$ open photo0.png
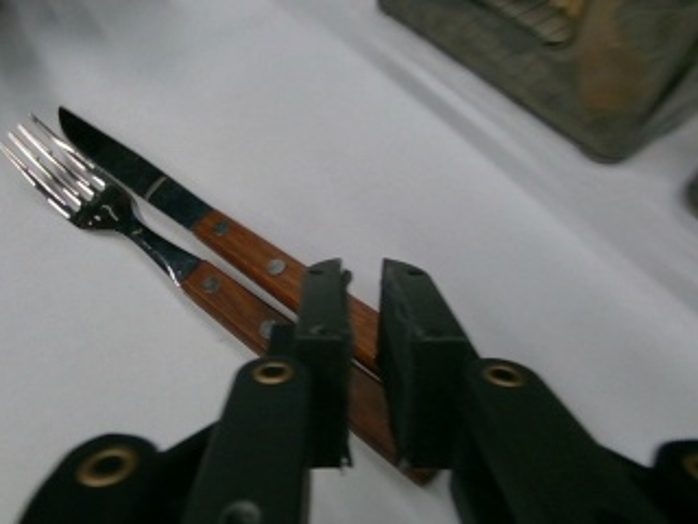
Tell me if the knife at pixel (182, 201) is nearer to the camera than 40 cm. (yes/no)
yes
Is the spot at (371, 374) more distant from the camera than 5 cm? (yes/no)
yes
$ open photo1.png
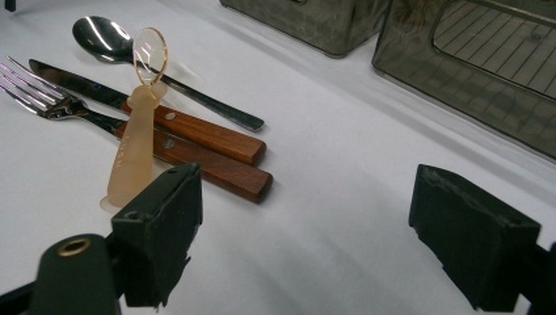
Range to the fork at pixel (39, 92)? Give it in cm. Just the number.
19.3
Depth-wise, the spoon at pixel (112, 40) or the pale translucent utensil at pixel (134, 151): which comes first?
pale translucent utensil
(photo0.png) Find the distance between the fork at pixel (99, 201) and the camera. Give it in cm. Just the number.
18.0
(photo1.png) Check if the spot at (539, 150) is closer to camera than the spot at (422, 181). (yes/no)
no
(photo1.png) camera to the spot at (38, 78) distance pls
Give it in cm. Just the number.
20.0
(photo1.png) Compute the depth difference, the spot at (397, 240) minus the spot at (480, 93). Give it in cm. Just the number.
-3.3
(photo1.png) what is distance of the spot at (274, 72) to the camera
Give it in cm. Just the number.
20.9
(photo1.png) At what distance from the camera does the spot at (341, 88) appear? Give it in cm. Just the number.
19.7
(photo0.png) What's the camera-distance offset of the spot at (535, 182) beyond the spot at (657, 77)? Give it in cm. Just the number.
2.5
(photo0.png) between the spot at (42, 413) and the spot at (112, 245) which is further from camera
spot at (112, 245)
